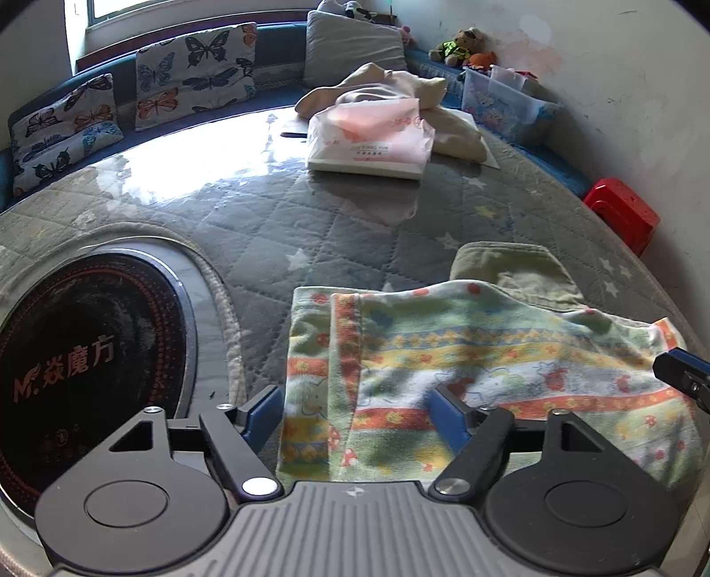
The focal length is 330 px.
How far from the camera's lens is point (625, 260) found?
1.013 feet

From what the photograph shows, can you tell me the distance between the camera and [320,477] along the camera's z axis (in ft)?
0.482

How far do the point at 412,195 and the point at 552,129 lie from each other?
1.481 m

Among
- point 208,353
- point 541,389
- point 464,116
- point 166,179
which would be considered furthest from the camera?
point 464,116

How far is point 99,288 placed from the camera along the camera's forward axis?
0.210 metres

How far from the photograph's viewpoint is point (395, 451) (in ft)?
0.480

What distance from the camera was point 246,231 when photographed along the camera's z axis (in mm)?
257

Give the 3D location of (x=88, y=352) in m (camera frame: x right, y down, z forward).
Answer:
(-0.194, 0.028, 0.179)

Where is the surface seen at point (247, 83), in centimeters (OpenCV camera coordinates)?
(-53.2, -111.5, 126.0)

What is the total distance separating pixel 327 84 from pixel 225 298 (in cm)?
169.4

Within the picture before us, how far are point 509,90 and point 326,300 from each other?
1.452 meters

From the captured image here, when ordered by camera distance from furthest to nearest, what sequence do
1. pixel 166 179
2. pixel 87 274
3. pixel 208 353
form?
pixel 166 179
pixel 87 274
pixel 208 353

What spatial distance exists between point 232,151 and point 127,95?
4.756ft

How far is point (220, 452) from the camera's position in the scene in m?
0.072

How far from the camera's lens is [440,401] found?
0.126 m

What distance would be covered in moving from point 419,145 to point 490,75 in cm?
140.4

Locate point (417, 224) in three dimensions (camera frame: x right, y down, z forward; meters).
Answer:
(0.054, -0.078, 0.282)

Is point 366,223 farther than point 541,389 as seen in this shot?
Yes

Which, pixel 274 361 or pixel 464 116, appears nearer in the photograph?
pixel 274 361

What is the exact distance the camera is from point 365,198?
29.8cm

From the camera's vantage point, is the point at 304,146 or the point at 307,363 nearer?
the point at 307,363

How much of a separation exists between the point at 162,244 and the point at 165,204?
0.199 ft

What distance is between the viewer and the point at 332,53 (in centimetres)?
133.5
